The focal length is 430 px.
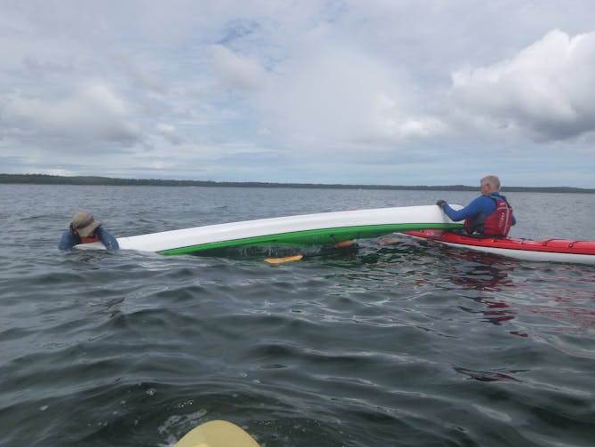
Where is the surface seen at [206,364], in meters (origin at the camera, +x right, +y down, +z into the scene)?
(-0.71, 1.11, 3.36)

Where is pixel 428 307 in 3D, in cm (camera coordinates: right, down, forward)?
(158, 101, 509)

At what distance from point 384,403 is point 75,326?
317 centimetres

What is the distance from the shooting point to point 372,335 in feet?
13.4

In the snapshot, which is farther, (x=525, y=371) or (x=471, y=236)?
(x=471, y=236)

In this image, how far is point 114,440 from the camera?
2367 mm

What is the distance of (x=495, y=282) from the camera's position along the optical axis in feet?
21.2

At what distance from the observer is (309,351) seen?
145 inches

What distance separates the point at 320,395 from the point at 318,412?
245mm

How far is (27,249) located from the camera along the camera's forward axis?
9.33 metres

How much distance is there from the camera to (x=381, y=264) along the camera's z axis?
8.03 m

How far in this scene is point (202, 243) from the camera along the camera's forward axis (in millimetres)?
8520

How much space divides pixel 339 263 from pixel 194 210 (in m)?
19.5

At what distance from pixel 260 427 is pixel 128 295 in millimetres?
3592

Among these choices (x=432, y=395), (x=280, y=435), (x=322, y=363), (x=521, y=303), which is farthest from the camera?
(x=521, y=303)

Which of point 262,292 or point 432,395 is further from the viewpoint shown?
point 262,292

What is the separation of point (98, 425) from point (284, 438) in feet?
3.63

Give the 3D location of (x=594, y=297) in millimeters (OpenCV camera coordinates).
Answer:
(4006, 996, 5609)

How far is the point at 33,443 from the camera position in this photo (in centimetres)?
236

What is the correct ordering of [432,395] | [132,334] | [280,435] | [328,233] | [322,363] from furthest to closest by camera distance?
[328,233] → [132,334] → [322,363] → [432,395] → [280,435]

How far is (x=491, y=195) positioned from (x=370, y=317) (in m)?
5.51

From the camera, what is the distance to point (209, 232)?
8.64 m

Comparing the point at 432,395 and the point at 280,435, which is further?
the point at 432,395
